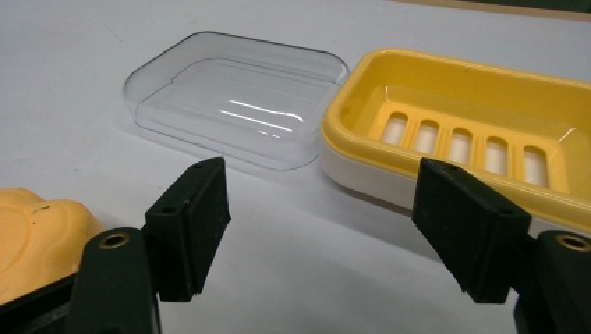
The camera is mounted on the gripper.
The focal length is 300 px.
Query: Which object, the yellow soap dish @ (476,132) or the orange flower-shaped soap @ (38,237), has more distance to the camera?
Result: The yellow soap dish
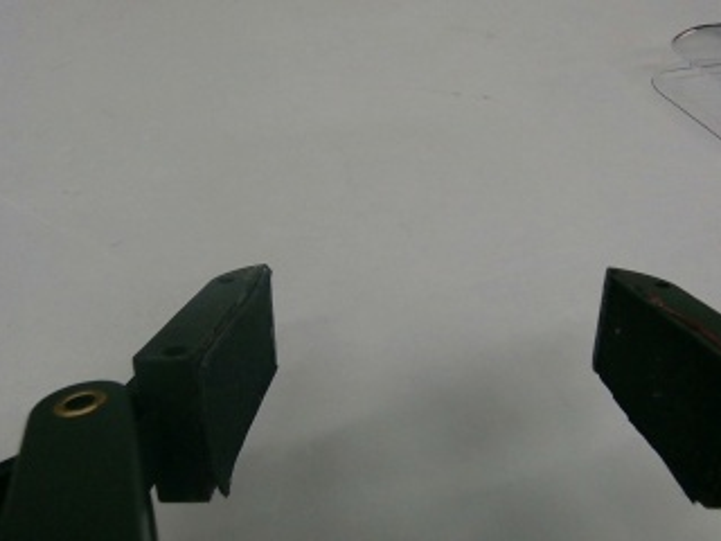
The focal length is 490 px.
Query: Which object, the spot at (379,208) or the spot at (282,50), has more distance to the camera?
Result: The spot at (282,50)
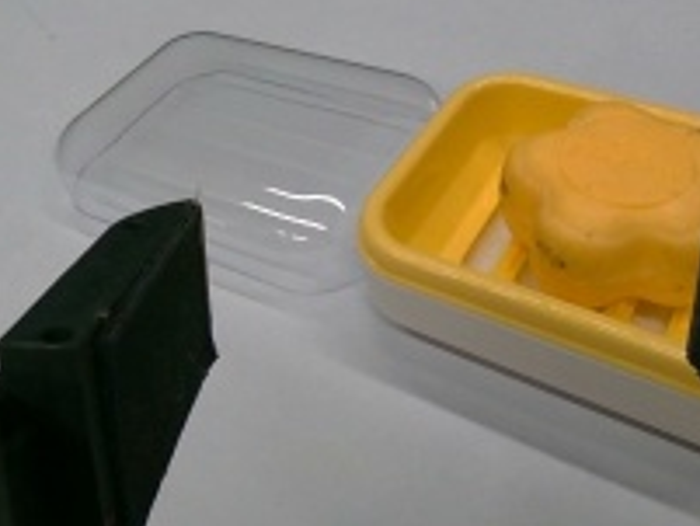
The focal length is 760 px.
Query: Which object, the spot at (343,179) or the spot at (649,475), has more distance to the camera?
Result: The spot at (343,179)
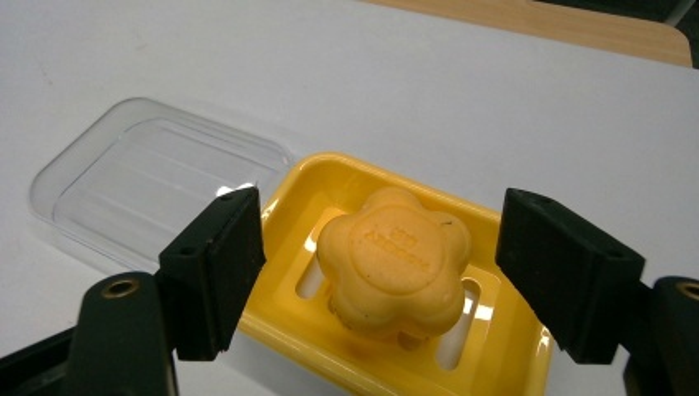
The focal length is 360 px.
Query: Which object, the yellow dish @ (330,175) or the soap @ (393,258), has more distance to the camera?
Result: The yellow dish
